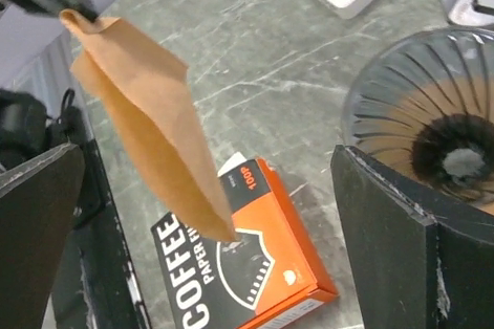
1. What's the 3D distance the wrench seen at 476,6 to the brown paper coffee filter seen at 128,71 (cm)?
About 37.9 centimetres.
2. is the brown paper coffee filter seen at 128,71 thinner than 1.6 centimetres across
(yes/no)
No.
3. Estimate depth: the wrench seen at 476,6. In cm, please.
About 43.6 centimetres.
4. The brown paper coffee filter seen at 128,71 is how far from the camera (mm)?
About 199 millimetres.
